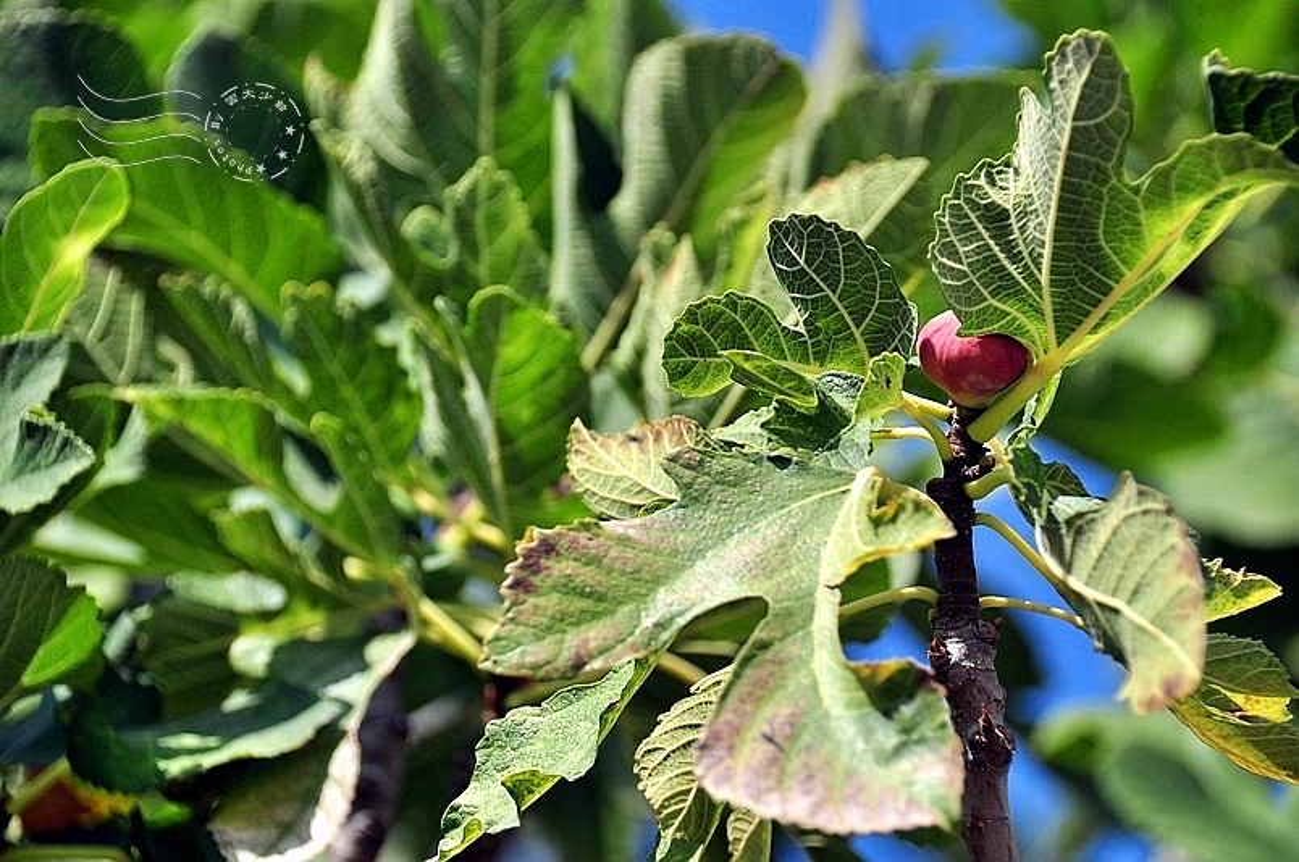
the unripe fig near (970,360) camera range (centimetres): 69
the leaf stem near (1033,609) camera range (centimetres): 69
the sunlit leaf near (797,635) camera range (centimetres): 63
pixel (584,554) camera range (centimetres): 65
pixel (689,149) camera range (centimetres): 104
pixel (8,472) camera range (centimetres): 77
